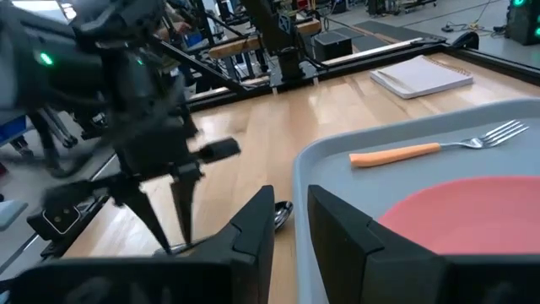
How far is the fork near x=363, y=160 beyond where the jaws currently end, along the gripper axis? ~22.3 centimetres
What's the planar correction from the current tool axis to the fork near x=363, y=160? 10.7 centimetres right; 7.5 centimetres down
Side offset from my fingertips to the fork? 10.7 centimetres right
